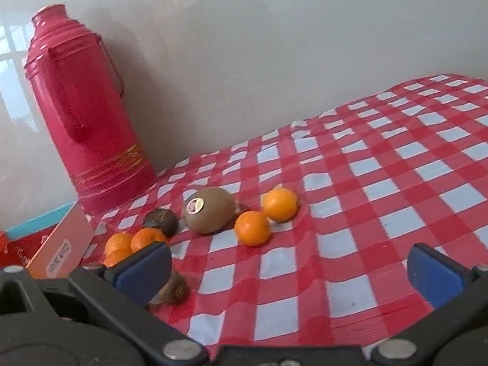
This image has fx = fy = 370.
Q: What 3D move in camera directions (left/right, up/down, forward/back) takes the cloth at pixel (x=480, y=170) to the position of the dark wrinkled fruit at pixel (x=160, y=219)? I need it in metres.
A: 0.321 m left, then 0.058 m down, then 0.091 m forward
Q: Using the wrist camera's axes, express the position of the brown kiwi at pixel (x=209, y=210) relative to the dark wrinkled fruit at pixel (x=160, y=219) as left/right, up/down and forward/back distances. I need it in metres.
A: 0.067 m right, then 0.017 m up, then 0.039 m back
Q: At a 0.1 m opening, is the brown kiwi narrow enough for the gripper fingers? Return a boolean.
A: True
